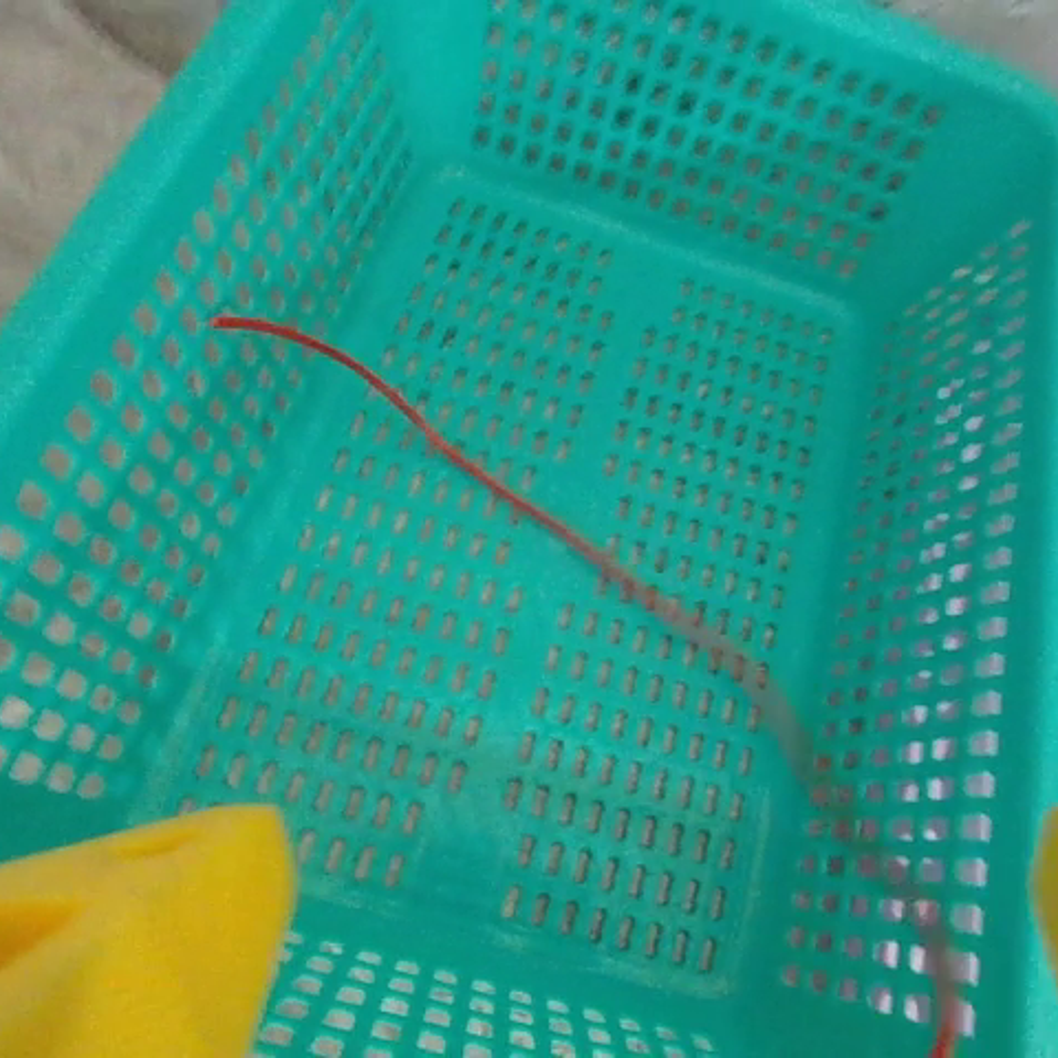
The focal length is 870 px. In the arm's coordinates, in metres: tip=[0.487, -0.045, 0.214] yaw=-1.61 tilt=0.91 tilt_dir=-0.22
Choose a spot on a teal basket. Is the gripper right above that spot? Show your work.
Teal basket: at (721, 270)
Spot straight below the gripper: (517, 909)
Error right in the picture ≈ 0.067 m
Error up in the picture ≈ 0.247 m
Picture right, in the arm's axes = (cos(yaw), sin(yaw)) = (cos(-1.61), sin(-1.61)) = (-0.039, -0.999)
Picture up, in the arm's axes = (-sin(yaw), cos(yaw)) = (0.999, -0.039)
Move = error right · picture right + error up · picture up = 0.067 · (-0.039, -0.999) + 0.247 · (0.999, -0.039) = (0.244, -0.077) m
Goal = tip + move = (0.487, -0.045) + (0.244, -0.077) = (0.731, -0.122) m
Length of the move = √(0.244² + (-0.077)²) = 0.256 m
Lined up (within 0.02 m)? 0.256 ≥ 0.02, so no
